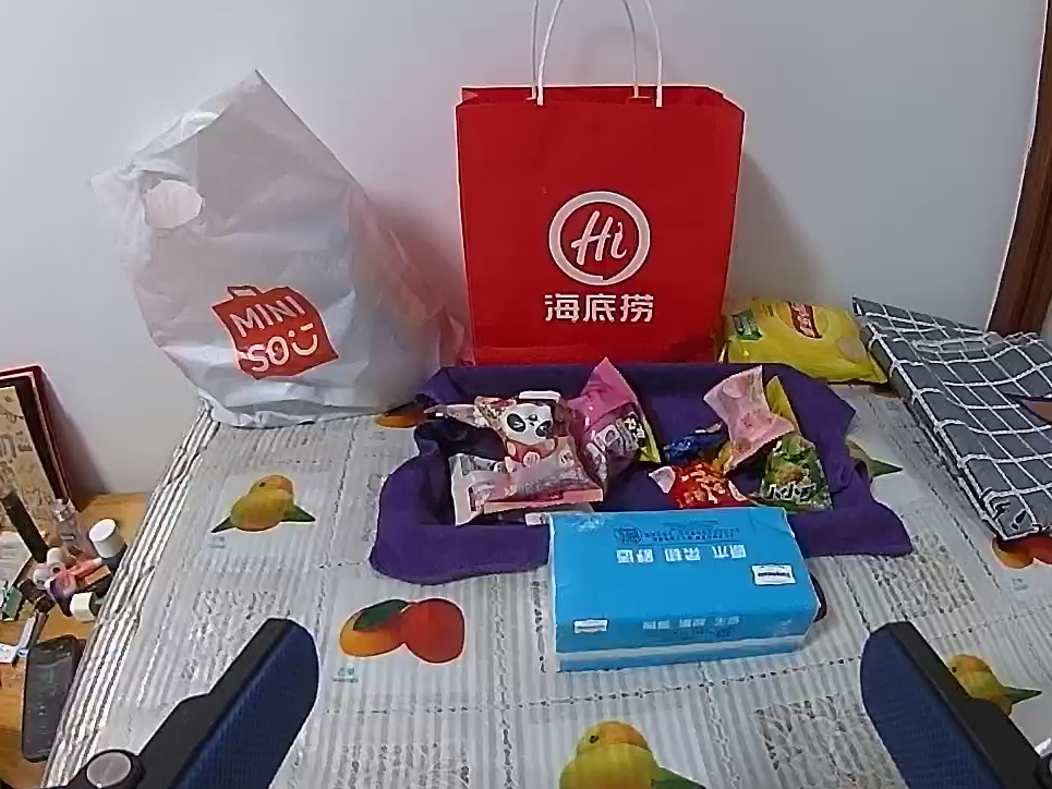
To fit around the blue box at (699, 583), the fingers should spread 9.4 centimeters.
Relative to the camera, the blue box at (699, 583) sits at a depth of 38.0 centimeters.
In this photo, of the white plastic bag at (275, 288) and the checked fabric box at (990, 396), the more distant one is the checked fabric box.
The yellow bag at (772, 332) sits 65.2 centimeters from the camera.
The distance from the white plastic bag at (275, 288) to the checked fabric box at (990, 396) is 70.2 centimeters.
